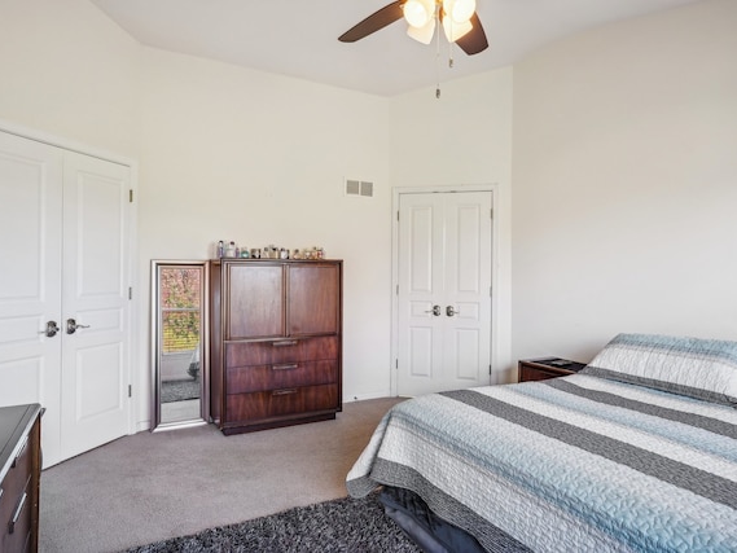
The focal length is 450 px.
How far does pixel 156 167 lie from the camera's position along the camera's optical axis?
3649 millimetres

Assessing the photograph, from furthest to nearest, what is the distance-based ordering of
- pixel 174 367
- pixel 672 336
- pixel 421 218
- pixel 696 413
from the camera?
pixel 421 218
pixel 174 367
pixel 672 336
pixel 696 413

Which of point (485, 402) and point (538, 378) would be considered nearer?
point (485, 402)

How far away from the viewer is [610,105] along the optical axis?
327 cm

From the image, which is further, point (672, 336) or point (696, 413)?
point (672, 336)

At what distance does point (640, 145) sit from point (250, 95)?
317 cm

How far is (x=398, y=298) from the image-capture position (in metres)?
4.52

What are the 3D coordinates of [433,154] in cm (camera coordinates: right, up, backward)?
(64, 120, -436)

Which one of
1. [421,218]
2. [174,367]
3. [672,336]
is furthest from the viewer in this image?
[421,218]

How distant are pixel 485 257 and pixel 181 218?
2.69 m

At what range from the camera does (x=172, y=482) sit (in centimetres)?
270

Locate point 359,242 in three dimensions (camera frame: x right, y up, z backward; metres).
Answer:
(-0.09, 0.34, -4.44)

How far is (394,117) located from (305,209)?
4.45ft

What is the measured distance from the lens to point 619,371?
253cm

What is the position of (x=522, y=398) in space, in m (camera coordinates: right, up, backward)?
(0.75, -0.59, -2.16)

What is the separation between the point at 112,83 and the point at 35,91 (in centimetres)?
65

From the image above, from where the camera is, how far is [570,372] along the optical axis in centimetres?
310

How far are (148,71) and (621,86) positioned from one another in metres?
3.63

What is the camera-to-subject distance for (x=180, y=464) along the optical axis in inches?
117

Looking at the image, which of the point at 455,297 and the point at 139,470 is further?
the point at 455,297

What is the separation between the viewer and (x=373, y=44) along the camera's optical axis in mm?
3551

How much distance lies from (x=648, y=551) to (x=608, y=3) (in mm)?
3262

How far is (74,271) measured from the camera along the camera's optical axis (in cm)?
307
